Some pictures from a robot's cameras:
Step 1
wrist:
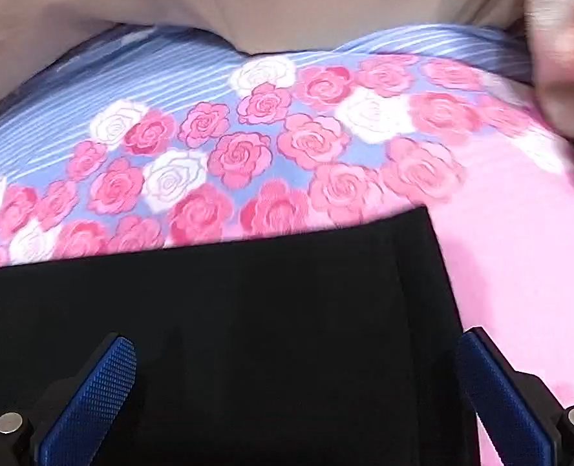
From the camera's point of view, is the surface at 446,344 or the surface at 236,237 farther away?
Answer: The surface at 236,237
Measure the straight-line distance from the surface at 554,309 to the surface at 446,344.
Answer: 0.047 meters
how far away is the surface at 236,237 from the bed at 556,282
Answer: 0.130 meters
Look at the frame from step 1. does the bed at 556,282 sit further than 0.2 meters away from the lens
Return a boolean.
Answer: False
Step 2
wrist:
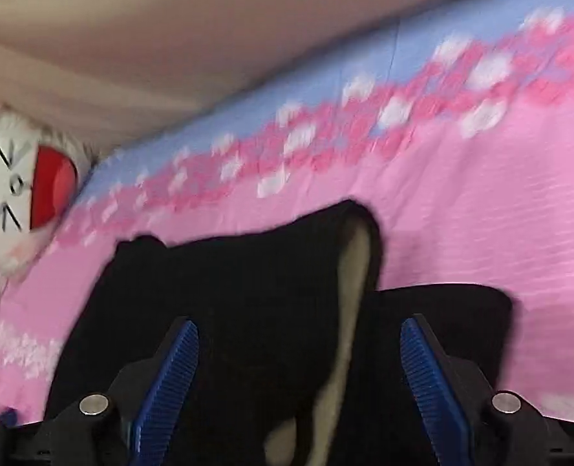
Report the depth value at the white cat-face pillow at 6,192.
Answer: 0.667 meters
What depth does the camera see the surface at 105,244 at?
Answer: 0.524 meters
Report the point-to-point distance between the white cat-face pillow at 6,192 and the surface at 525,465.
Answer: 0.877 meters
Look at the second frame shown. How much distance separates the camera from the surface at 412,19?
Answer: 0.358 meters
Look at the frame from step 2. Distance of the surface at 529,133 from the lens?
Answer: 0.214 meters
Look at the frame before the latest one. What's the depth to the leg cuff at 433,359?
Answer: 0.122 meters
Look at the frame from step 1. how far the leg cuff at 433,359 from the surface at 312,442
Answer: 0.048 meters
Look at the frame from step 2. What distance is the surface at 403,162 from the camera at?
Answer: 0.270 meters
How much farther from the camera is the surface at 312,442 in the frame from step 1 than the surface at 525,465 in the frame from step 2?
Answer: 0.060 meters
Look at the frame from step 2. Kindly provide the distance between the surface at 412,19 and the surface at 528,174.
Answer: 0.247 meters
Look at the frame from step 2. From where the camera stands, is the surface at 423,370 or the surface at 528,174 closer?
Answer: The surface at 423,370
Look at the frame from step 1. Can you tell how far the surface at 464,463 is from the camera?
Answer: 0.102 meters
